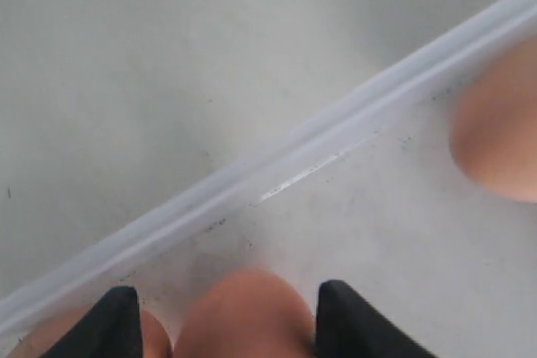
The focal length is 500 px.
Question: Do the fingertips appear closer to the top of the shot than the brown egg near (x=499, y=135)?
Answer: no

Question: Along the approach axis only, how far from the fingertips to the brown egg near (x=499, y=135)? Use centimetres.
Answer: 1.8cm

